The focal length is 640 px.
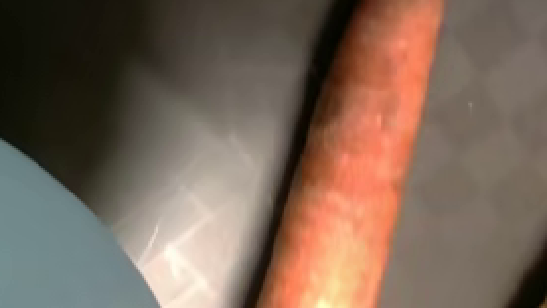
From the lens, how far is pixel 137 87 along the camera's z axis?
13.1cm

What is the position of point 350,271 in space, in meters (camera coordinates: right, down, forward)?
(0.016, 0.025, 0.136)

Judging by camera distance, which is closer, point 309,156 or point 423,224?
point 309,156

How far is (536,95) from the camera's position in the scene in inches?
5.83

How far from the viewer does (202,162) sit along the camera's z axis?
0.461 feet

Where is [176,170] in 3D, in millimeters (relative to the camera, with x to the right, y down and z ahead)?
(-21, 4, 140)

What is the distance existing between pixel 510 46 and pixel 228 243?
0.239ft

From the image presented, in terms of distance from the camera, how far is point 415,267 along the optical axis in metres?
0.16

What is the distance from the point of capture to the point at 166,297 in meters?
0.15

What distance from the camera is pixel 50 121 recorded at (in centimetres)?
13.0

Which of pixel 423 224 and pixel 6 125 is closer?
pixel 6 125

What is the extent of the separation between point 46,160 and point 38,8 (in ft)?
0.10

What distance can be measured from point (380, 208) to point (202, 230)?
0.04 m

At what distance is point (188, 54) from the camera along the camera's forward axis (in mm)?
131

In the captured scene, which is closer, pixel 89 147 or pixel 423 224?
pixel 89 147

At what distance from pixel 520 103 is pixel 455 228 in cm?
3.2

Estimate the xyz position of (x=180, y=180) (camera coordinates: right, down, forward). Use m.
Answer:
(-0.021, 0.006, 0.141)

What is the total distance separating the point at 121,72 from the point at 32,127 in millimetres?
22

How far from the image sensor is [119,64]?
12.9cm

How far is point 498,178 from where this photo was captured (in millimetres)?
155
